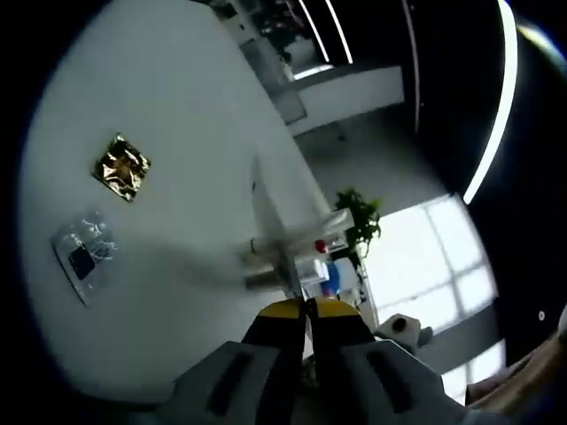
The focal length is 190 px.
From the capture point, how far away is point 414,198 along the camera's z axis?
2.299 m

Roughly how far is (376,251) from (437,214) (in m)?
1.022

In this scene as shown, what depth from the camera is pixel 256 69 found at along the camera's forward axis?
2.975ft

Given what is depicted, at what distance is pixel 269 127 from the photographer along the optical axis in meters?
0.722

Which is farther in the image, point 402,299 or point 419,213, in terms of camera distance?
point 419,213

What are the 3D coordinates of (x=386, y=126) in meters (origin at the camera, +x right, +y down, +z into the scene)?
(1.567, -1.699, 2.934)

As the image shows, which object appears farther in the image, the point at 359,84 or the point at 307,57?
the point at 307,57

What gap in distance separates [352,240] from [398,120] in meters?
3.142

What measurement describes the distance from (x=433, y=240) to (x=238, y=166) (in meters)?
2.468

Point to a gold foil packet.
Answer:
(122, 166)

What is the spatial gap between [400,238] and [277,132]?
2048 millimetres

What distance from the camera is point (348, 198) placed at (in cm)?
105.3

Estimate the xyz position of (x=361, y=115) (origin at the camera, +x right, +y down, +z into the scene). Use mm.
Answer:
(1167, -2029, 3204)

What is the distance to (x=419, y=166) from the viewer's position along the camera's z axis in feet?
8.000

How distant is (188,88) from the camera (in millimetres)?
251

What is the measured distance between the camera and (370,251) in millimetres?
2262

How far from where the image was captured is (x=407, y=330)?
20.4 cm

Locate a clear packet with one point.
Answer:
[81, 262]

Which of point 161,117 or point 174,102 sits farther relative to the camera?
point 174,102
